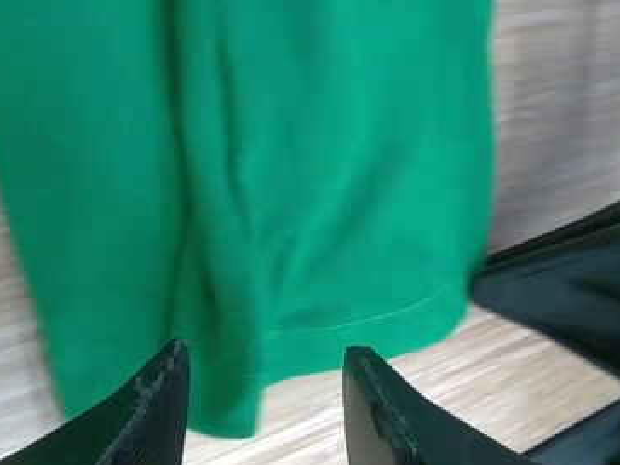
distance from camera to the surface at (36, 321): 0.167 m
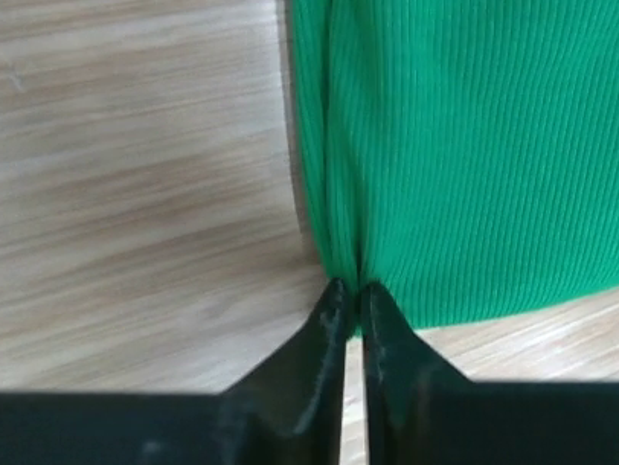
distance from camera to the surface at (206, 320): 0.145 m
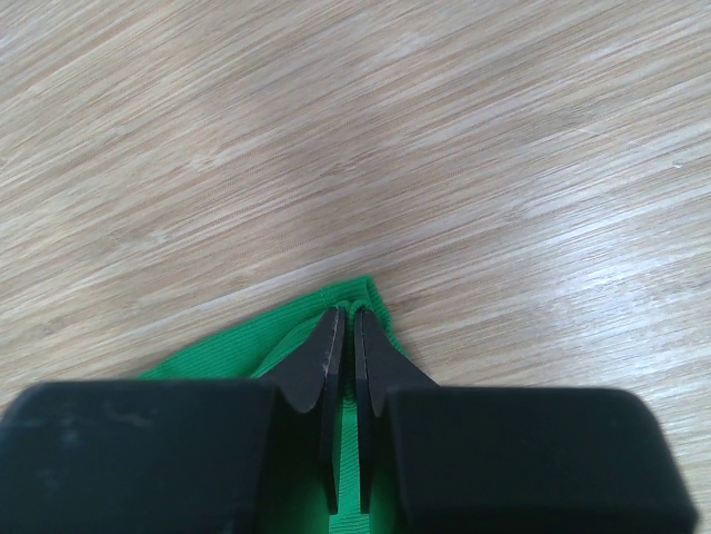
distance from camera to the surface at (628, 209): 0.133 m
